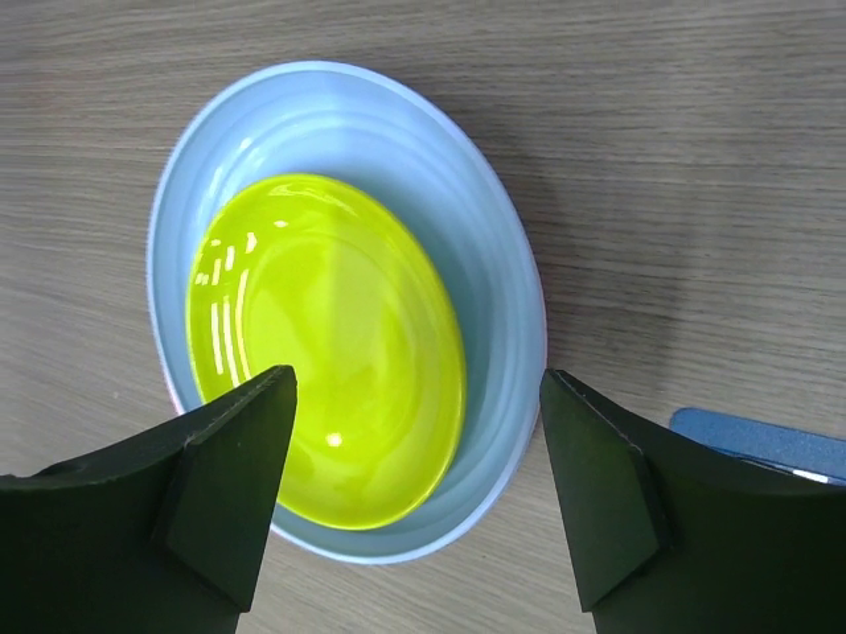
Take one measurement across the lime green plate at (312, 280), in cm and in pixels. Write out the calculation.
Physical span: about 14.2 cm
Opposite edges: (225, 207), (434, 486)
Apparent span = sqrt((434 - 225)^2 + (486 - 207)^2) = 349 px
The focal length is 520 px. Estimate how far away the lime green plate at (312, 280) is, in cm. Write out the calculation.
Depth = focal length * physical span / apparent span = 520 * 14.2 / 349 = 21.2 cm
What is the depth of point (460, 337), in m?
0.18
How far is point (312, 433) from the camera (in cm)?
23.3
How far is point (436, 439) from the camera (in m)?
0.19
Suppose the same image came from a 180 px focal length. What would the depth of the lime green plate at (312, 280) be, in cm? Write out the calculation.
Depth = focal length * physical span / apparent span = 180 * 14.2 / 349 = 7.3 cm
